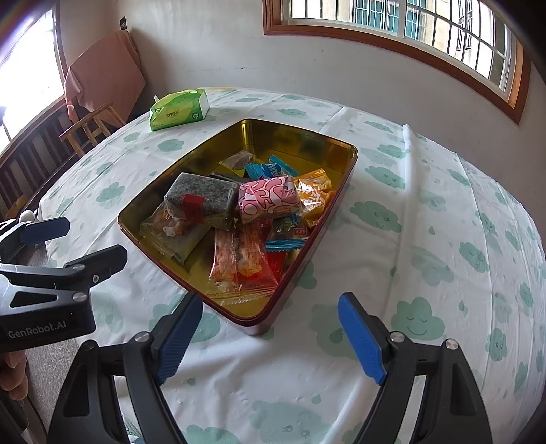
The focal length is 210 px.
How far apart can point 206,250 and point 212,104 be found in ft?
1.529

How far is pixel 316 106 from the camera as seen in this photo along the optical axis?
44.1 centimetres

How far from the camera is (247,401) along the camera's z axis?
0.404 ft

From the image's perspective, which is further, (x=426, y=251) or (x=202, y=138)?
(x=202, y=138)

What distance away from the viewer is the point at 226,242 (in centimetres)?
17.0

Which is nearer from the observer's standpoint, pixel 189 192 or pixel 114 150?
pixel 189 192

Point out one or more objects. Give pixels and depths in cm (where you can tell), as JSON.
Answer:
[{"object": "wooden chair", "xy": [90, 134]}, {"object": "pink patterned pack", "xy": [270, 196], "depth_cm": 16.3}, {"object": "blue candy", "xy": [266, 169], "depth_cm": 23.6}, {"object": "red tin", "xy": [177, 164], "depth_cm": 21.8}, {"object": "green tissue pack", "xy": [179, 109], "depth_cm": 37.0}, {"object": "orange-red wrapper", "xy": [239, 260], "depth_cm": 16.1}]

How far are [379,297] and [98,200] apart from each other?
42.0 centimetres

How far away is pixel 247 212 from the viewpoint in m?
0.164

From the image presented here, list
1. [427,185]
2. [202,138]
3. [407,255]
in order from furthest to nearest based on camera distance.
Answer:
[202,138] > [427,185] > [407,255]

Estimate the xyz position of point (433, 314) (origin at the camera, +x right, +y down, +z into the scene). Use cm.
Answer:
(16.5, 7.8, 15.2)

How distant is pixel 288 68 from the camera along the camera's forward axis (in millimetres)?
943

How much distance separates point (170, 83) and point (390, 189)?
6.797 ft

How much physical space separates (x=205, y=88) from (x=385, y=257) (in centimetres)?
79.0

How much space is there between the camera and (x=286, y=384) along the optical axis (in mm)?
131

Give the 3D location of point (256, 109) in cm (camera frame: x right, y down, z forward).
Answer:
(-3.0, -29.6, 42.4)

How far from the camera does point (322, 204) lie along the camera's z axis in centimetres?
19.0

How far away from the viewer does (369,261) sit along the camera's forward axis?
19.2 cm
